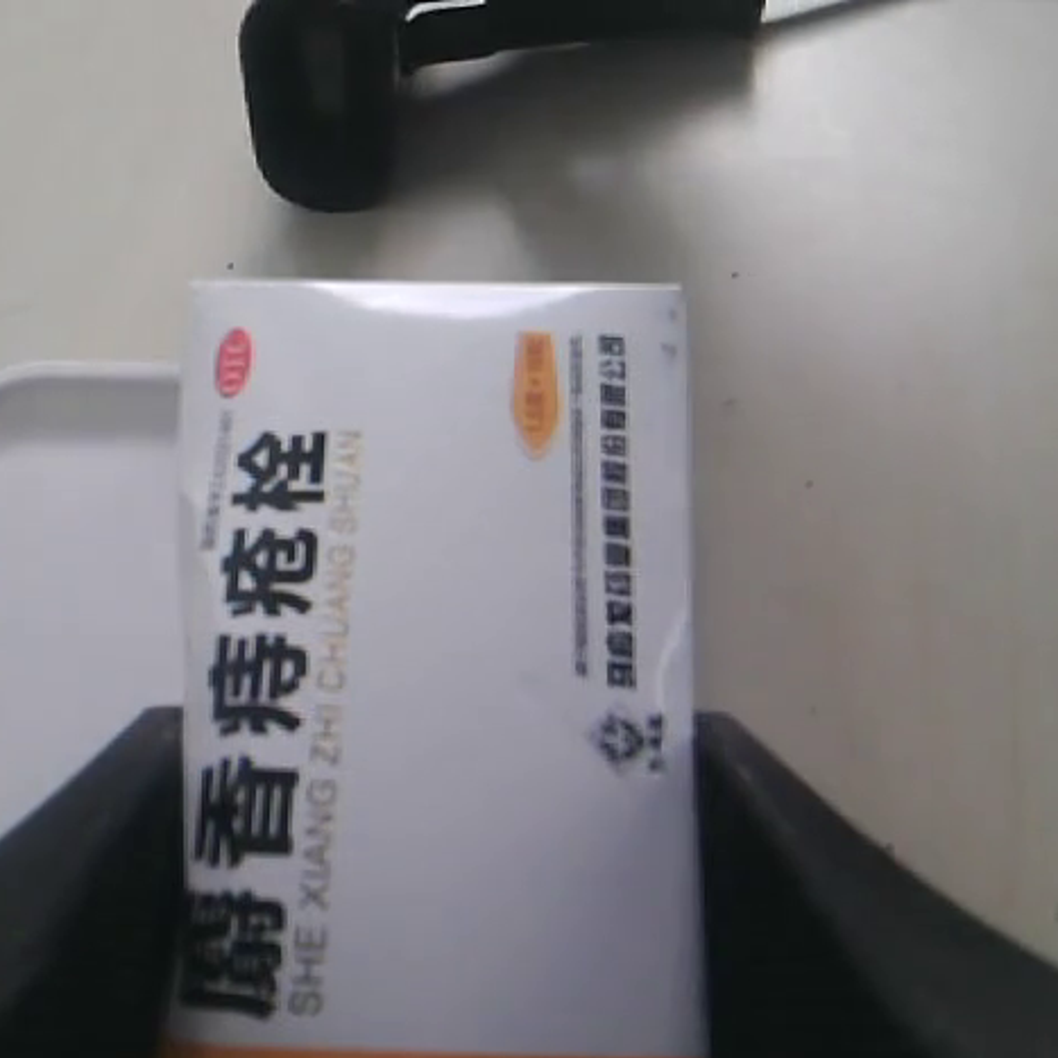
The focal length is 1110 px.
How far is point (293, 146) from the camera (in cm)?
30.6
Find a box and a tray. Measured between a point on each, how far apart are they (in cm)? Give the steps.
Box: at (438, 633), depth ≈ 10.4 cm
Tray: at (1, 628), depth ≈ 27.2 cm
Gap across the image ≈ 10.8 cm
Depth gap = 27.2 − 10.4 = 16.8 cm
Distance = √(gap across the image² + depth gap²) = √(10.8² + 16.8²) = 20.0 cm
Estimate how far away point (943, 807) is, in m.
0.22
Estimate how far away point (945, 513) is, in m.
0.26
